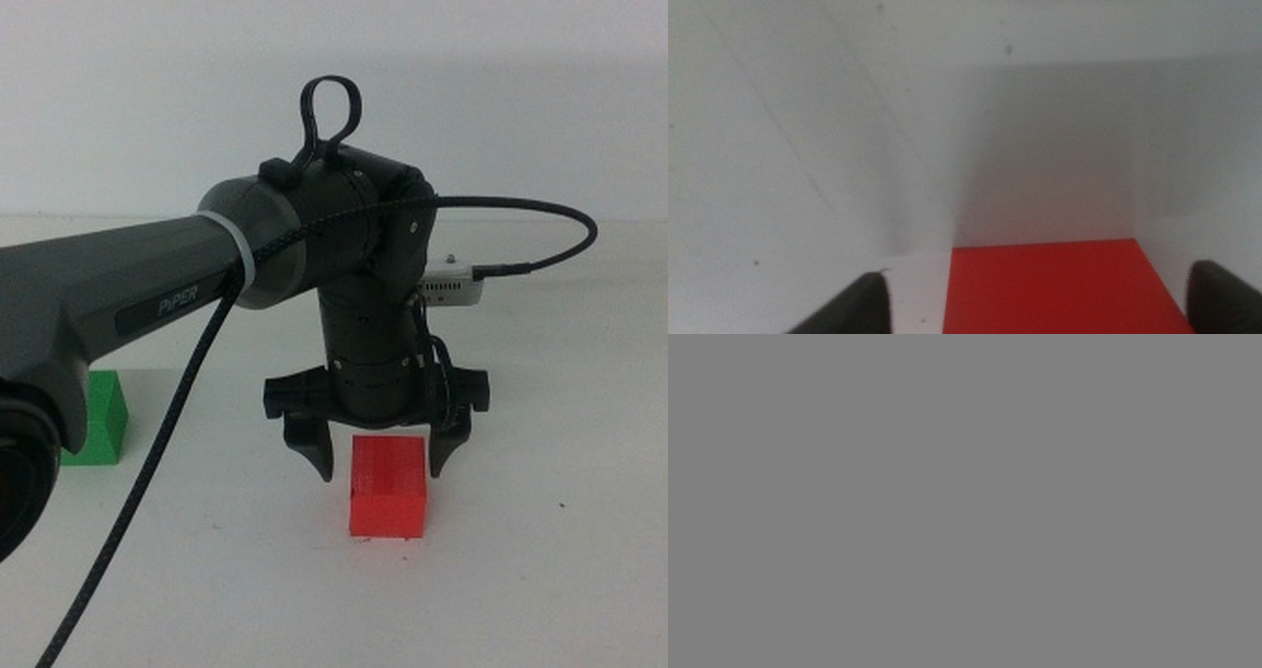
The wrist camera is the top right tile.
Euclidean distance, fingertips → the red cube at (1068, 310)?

The gap is 0.3 inches.

